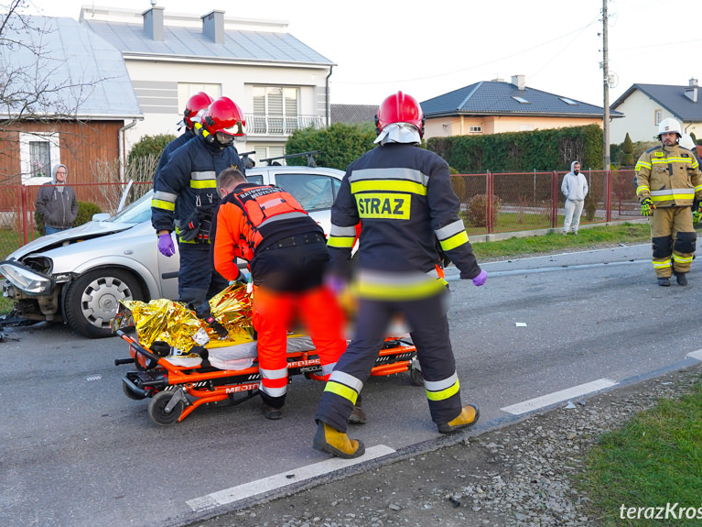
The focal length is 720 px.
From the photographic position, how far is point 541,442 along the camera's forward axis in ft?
14.5

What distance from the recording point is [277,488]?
3.85 meters

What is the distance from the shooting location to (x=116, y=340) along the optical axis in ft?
24.2

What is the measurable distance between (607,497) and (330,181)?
5.36 metres

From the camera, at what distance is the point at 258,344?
4863 millimetres

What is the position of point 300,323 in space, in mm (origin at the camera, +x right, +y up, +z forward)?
(-348, -419, 5017)

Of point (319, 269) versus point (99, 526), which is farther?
point (319, 269)

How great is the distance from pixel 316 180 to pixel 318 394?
10.9 feet

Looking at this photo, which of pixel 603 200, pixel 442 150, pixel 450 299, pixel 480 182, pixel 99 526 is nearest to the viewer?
pixel 99 526

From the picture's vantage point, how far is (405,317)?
4341 millimetres

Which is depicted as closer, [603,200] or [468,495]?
[468,495]

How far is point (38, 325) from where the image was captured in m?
8.17

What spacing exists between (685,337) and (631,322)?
778 millimetres

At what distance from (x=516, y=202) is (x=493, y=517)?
14.8 m

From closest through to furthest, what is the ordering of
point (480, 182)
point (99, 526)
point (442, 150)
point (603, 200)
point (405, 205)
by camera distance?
point (99, 526), point (405, 205), point (480, 182), point (603, 200), point (442, 150)

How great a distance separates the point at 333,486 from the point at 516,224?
14.5m

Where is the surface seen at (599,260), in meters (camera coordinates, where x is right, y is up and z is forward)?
(4.48, 0.05, 12.91)

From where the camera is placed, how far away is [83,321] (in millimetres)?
7396

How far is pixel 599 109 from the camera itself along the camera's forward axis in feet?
169

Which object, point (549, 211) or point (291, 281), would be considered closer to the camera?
point (291, 281)

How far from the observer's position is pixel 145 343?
485cm

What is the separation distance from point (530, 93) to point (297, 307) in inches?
1982

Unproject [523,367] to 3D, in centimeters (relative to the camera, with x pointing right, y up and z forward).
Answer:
(146, -88, 609)
